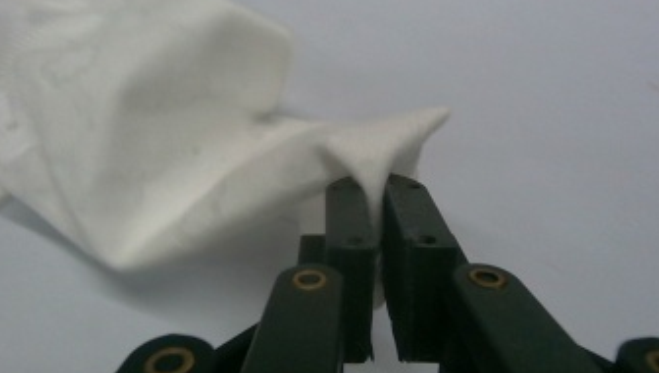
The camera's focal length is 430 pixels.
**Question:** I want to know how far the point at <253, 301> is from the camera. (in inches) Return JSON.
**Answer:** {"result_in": 5.5}

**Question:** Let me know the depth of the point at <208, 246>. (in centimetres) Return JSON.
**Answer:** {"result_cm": 13.8}

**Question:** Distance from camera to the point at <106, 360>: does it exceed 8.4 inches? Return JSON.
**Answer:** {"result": false}

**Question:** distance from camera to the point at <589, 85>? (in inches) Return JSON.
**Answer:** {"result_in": 7.1}

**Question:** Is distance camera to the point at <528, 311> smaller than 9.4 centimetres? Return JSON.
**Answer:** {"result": true}

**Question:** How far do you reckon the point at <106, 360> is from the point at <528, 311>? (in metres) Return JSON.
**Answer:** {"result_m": 0.126}

